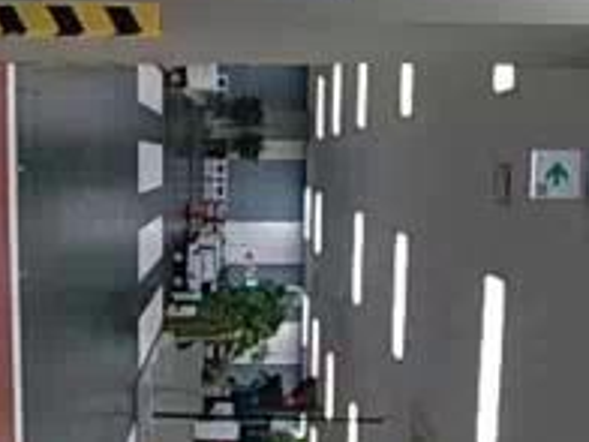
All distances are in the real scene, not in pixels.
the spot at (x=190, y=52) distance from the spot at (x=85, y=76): 2.2 m
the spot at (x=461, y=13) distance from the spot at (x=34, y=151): 2.3 m
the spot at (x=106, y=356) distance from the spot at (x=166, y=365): 3.2 m
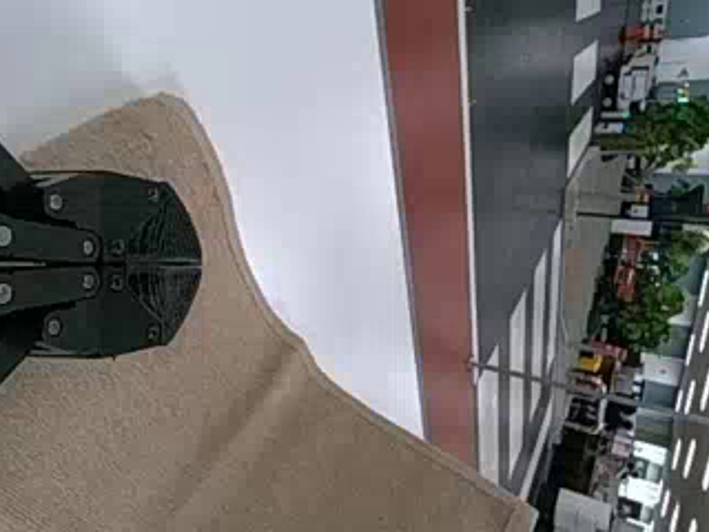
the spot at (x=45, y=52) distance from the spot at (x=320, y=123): 0.2 m
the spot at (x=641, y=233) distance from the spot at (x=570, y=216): 7.0 m
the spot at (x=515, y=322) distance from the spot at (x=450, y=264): 2.0 m
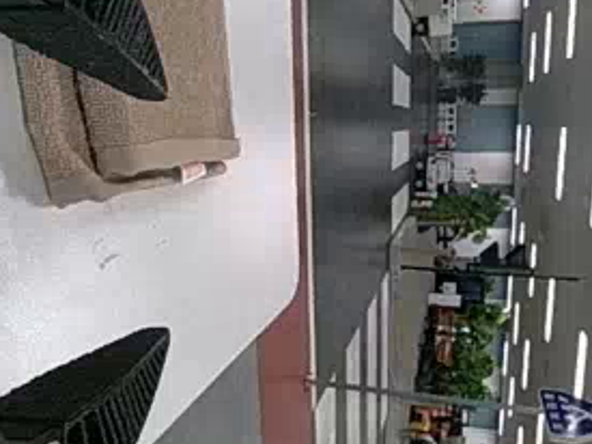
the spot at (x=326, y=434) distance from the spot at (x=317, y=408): 0.4 m
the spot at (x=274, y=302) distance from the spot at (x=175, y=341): 0.2 m
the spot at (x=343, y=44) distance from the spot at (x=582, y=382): 5.4 m
